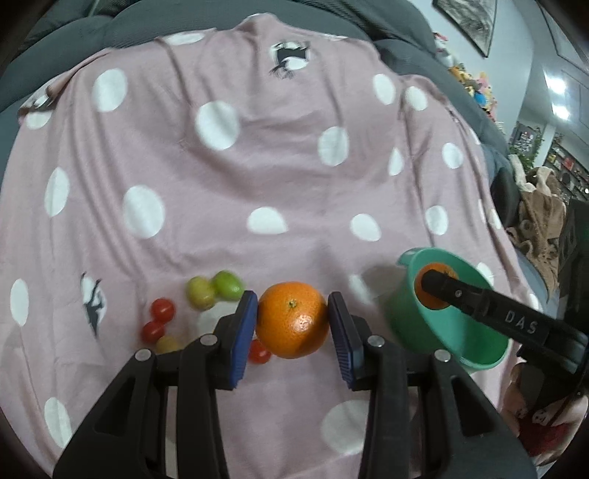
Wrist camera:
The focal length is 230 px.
<question>At which pixel can you see a bowl, and how far away, in cm?</question>
<answer>(423,327), 19.2 centimeters</answer>
<question>Report the depth value at the point at (343,433). I need it in cm. Number only.</question>
<answer>15.8</answer>
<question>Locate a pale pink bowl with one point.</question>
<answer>pale pink bowl not found</answer>
